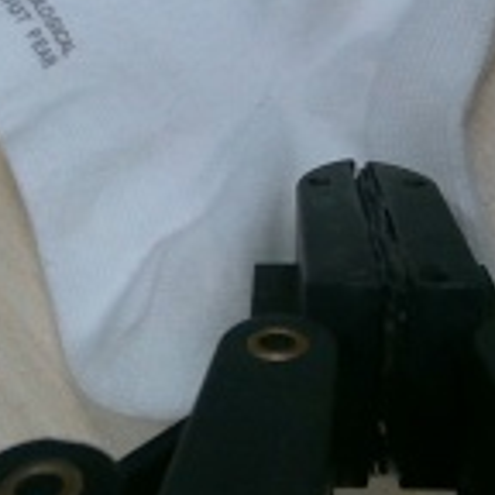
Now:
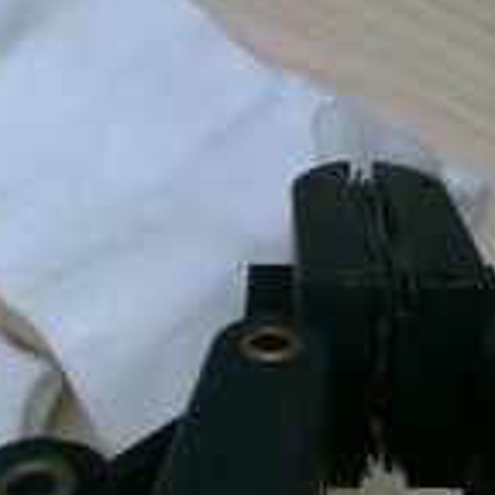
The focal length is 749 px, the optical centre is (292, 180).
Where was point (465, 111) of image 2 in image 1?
out of view
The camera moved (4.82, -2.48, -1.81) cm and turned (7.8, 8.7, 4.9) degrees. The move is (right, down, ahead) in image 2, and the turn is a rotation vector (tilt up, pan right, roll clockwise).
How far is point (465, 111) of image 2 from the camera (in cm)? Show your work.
In image 1: out of view, so can't triangulate
Depth: about 17.5 cm
